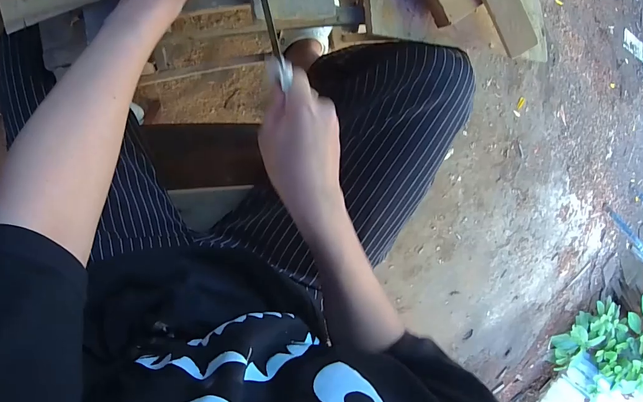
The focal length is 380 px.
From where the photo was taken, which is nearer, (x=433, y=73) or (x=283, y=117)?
(x=283, y=117)

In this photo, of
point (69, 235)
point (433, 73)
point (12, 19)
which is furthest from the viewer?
point (433, 73)

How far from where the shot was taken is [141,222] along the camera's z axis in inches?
16.07

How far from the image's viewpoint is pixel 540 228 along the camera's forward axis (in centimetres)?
157.0

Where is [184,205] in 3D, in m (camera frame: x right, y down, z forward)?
(-0.194, 0.008, 0.518)

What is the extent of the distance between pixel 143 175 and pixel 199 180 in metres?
0.162

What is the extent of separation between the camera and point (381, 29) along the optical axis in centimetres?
39.9

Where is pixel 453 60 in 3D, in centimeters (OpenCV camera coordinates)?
(16.2, -16.1, 41.3)

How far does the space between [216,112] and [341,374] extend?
861mm

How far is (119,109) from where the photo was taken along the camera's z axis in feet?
0.700

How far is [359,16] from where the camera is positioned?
1.332ft

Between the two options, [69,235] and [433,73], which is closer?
[69,235]

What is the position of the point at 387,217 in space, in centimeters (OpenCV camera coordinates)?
(7.6, 1.8, 43.7)

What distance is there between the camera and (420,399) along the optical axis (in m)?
0.229

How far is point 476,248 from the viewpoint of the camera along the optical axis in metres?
1.463

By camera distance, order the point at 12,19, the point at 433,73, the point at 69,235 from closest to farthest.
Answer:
the point at 69,235 < the point at 12,19 < the point at 433,73

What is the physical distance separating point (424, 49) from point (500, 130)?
103.4 cm

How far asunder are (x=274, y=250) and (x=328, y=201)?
6.50 inches

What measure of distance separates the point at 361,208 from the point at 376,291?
10.1 cm

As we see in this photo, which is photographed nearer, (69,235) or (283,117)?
(69,235)

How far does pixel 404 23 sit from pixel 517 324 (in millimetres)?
1958

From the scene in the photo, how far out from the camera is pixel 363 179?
42.0 cm

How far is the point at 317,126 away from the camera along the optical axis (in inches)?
11.84
